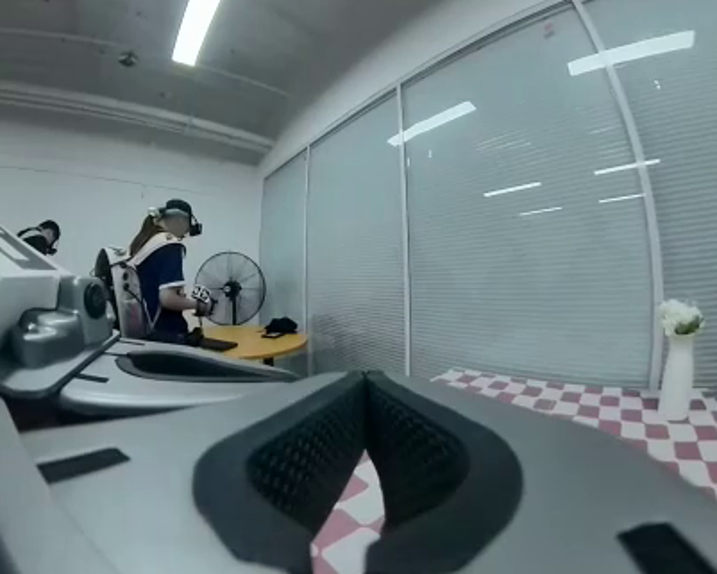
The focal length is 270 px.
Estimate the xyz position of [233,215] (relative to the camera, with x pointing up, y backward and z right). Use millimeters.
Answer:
(801, -2927, -1477)

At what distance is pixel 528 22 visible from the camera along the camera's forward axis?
2.487 feet

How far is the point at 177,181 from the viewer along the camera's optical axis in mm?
2564

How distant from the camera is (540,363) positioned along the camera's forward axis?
93.9 centimetres

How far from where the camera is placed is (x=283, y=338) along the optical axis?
1879 millimetres

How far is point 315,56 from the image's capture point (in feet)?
7.056

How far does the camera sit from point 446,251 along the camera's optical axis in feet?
4.116

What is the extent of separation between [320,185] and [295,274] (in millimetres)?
814

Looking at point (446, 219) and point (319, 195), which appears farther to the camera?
point (319, 195)

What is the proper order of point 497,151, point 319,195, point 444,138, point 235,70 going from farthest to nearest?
point 235,70
point 319,195
point 444,138
point 497,151

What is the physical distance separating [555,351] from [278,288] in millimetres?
2366

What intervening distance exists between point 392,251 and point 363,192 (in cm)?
47.5

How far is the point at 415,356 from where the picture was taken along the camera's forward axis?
141.6 centimetres

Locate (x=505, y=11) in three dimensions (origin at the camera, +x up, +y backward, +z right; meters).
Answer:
(1.371, -0.819, 0.748)

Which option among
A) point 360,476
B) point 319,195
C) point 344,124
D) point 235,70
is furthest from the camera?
point 235,70

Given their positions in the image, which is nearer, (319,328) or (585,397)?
(585,397)

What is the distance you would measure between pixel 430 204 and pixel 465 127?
0.432 m

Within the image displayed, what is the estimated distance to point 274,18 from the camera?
1763 millimetres

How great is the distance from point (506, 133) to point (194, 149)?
324.9cm

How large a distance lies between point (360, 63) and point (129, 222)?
2.739m

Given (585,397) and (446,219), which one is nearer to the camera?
(585,397)

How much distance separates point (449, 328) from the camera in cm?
125.7

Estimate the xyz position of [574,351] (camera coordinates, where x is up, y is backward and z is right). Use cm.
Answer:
(-26.8, -83.7, 79.2)
